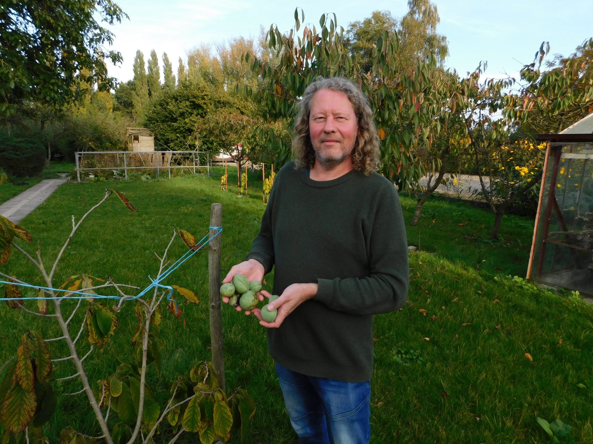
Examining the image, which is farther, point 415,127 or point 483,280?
point 483,280

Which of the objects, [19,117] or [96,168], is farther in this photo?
[19,117]

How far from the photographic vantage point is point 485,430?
2506mm

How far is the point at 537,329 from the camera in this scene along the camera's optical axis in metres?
3.82

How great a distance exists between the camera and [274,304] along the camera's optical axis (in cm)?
148

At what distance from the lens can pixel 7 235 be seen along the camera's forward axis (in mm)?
1213

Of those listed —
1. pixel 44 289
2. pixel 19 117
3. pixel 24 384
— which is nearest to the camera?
pixel 24 384

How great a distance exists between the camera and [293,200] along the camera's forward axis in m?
1.82

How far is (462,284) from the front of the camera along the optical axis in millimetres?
4980

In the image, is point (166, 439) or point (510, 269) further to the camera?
point (510, 269)

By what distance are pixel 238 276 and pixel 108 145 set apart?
26897 millimetres

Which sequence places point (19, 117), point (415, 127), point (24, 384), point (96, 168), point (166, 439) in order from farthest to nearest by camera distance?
point (19, 117) > point (96, 168) > point (415, 127) > point (166, 439) > point (24, 384)

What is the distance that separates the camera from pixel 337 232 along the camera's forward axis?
5.45 feet

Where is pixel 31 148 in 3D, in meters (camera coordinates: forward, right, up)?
(17.47, -12.28, 3.41)

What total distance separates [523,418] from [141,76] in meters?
51.7

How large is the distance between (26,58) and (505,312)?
11.4 metres

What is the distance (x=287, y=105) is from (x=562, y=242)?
13.6 feet

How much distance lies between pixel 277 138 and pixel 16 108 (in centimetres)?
914

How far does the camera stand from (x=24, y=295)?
14.1 ft

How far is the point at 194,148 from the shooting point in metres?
25.7

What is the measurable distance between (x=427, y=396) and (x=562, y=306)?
105 inches

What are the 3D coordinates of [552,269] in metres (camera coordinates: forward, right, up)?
(5.24, 3.56, -0.67)

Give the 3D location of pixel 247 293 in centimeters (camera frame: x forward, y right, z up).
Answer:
(164, -21, -31)
